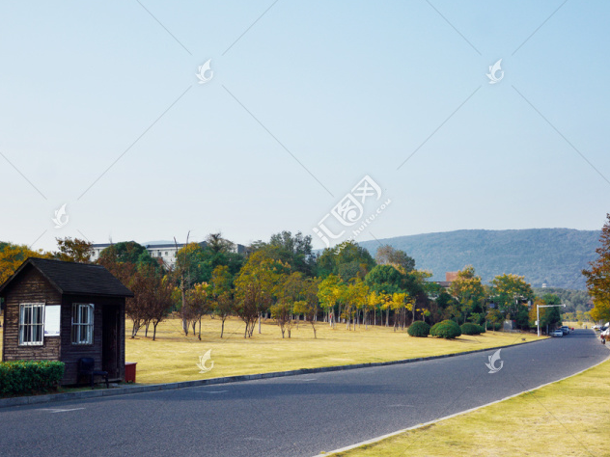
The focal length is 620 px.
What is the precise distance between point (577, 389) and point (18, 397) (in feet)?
50.5

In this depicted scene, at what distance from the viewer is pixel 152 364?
94.2 ft

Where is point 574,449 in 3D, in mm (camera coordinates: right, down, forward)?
(4110, 3379, 9277)

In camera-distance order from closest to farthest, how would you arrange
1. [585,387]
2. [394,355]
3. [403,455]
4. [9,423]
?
[403,455]
[9,423]
[585,387]
[394,355]

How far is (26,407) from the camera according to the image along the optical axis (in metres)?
16.2

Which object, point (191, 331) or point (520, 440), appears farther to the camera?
point (191, 331)

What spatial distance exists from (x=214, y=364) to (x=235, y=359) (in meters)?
3.54

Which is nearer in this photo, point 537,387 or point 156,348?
point 537,387

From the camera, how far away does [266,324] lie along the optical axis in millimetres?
80242

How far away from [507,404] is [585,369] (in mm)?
13080

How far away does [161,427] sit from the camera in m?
12.1

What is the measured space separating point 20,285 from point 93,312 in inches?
98.7

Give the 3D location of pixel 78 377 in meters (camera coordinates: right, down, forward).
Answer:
(-7.13, 4.72, 20.42)

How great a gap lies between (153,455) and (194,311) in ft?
137

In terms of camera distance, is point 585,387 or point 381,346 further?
point 381,346

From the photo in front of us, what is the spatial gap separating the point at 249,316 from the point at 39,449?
4398 cm

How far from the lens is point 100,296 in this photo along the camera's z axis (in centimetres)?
2160

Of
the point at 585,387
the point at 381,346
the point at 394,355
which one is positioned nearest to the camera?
the point at 585,387

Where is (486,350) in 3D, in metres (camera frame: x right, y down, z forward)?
(14.07, 9.45, 47.39)

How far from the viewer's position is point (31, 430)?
39.3 ft

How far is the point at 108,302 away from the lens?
2218cm

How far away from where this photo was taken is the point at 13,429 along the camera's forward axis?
39.9ft

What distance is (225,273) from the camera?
80182mm
